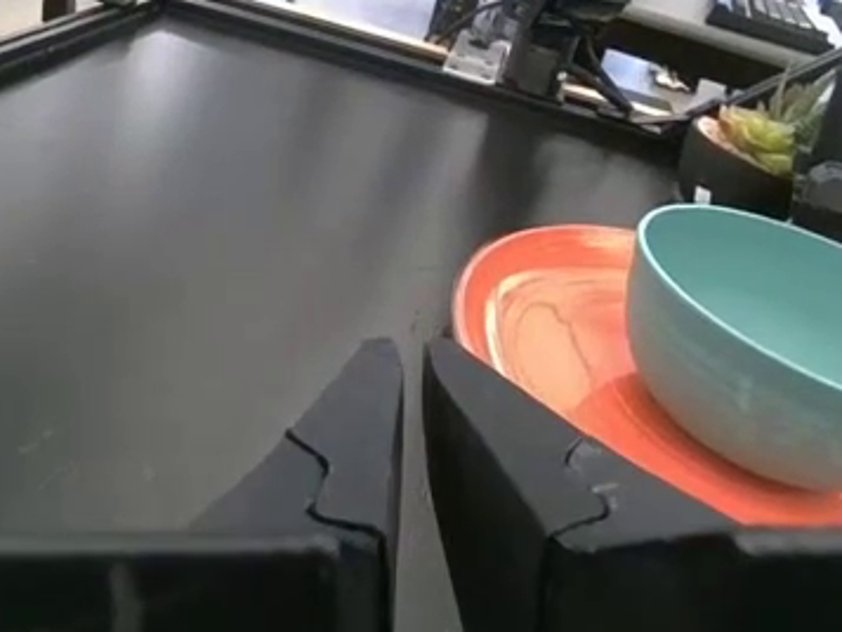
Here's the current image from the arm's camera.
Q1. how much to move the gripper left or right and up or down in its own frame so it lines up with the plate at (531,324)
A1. 7.9 cm right; 10.7 cm down

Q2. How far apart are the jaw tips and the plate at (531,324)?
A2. approximately 27.5 cm

